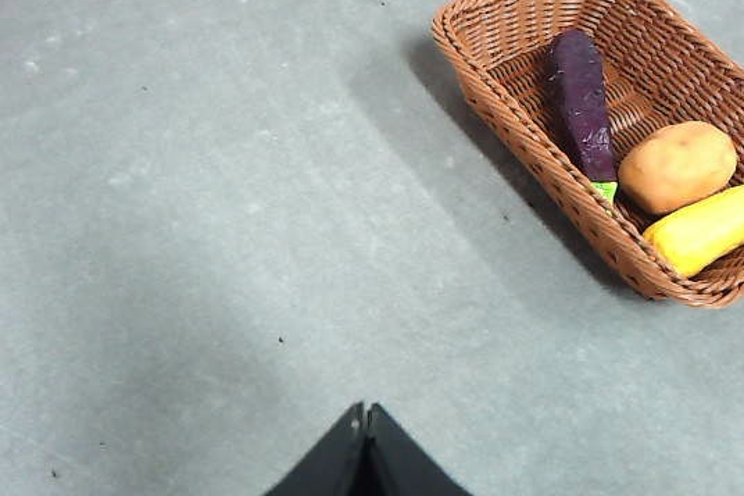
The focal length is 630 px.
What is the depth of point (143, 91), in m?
0.497
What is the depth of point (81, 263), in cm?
41.8
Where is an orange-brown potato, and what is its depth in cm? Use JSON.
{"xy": [676, 164], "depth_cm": 43.8}
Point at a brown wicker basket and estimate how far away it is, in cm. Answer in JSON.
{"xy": [493, 35], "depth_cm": 51.2}
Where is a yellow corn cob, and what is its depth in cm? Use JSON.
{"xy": [718, 227], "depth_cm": 42.0}
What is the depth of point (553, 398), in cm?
40.6
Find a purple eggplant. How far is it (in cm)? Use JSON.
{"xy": [582, 96], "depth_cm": 46.8}
